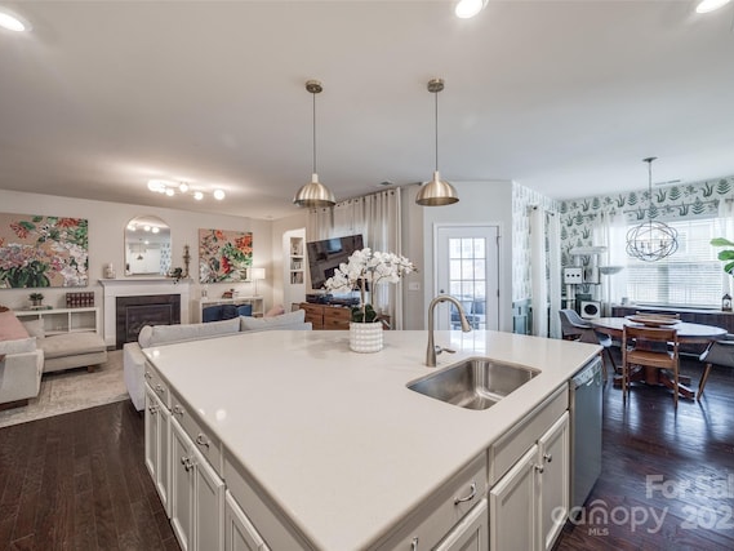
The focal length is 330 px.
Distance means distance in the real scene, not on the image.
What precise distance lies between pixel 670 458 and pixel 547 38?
2960 millimetres

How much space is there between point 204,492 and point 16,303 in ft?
20.8

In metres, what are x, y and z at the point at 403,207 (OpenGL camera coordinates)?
(0.56, 1.06, -5.12)

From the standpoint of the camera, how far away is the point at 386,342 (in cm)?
223

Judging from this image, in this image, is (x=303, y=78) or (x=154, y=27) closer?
(x=154, y=27)

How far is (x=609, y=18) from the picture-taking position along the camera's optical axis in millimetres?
1757

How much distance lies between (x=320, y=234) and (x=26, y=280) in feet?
15.5

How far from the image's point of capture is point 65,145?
3349 mm

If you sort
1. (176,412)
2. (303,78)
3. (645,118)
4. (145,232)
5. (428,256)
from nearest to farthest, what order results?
1. (176,412)
2. (303,78)
3. (645,118)
4. (428,256)
5. (145,232)

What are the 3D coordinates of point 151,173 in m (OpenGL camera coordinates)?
(-2.78, 1.32, -4.29)

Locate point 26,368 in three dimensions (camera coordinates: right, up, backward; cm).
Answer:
(-329, -89, -321)

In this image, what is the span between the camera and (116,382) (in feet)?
13.4

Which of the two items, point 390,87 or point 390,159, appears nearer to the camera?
point 390,87

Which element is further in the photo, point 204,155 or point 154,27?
point 204,155

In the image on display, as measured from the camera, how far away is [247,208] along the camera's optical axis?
21.7 ft

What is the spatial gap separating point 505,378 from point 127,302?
663 cm

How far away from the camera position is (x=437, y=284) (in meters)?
4.85

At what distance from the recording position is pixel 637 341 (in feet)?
16.3

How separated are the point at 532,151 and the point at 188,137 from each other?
11.7 feet

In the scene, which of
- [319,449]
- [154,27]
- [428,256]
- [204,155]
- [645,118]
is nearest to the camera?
[319,449]

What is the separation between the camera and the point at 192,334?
323 cm

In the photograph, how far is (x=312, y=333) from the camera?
8.49 ft

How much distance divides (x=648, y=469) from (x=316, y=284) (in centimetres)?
533
